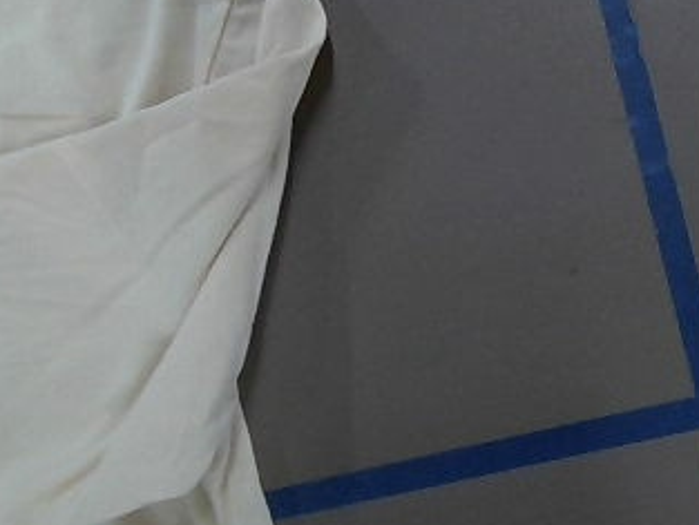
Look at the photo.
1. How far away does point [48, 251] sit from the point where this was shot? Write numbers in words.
Fifteen inches.
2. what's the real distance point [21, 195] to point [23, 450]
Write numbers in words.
Three inches.
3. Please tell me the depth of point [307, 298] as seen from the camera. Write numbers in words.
Fourteen inches.
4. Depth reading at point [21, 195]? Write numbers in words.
Fifteen inches.
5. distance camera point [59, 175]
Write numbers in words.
Fifteen inches.
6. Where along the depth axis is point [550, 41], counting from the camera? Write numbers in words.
Thirteen inches.
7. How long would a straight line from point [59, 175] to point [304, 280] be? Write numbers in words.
Four inches.
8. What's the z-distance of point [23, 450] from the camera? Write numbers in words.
Fourteen inches.
